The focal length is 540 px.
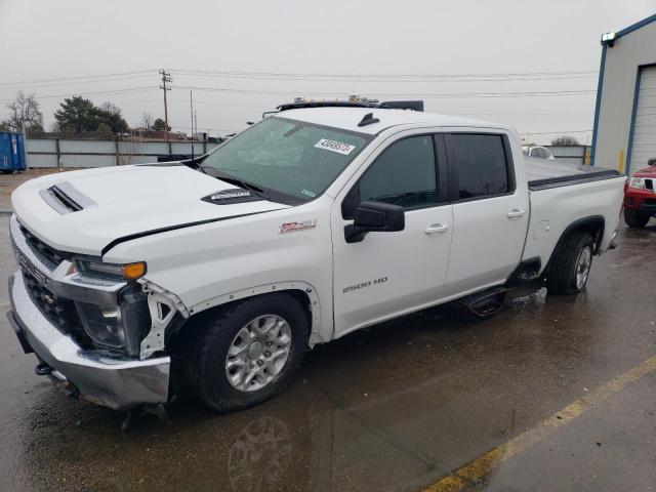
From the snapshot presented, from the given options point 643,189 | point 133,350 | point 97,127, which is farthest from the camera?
point 97,127

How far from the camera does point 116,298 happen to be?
2648mm

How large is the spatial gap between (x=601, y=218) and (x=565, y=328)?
58.8 inches

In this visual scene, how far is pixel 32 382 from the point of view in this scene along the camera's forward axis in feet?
12.3

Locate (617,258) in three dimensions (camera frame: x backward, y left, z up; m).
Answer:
(-8.20, -4.43, -0.20)

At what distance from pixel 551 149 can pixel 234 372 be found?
41988 millimetres

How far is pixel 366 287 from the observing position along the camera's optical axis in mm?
3678

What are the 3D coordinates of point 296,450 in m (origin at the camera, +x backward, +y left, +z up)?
(-3.04, 0.18, -1.16)

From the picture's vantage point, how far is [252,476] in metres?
2.81

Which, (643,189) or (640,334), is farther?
(643,189)

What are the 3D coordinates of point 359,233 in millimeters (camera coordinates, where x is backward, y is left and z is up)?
(-3434, -200, 82)

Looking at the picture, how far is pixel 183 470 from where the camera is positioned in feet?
9.36

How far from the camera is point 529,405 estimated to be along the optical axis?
3652mm

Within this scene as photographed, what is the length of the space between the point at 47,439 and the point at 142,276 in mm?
1260

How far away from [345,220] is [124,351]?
1.53 meters

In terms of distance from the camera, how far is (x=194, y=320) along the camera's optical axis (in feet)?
10.1

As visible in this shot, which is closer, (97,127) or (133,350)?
(133,350)

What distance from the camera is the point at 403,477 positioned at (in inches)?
112

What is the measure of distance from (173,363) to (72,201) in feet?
3.69

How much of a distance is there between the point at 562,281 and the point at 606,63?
1603 centimetres

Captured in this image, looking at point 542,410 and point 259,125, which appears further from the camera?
point 259,125

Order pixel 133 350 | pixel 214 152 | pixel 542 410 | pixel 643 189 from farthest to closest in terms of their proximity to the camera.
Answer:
pixel 643 189 → pixel 214 152 → pixel 542 410 → pixel 133 350

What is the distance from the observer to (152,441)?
3.11m
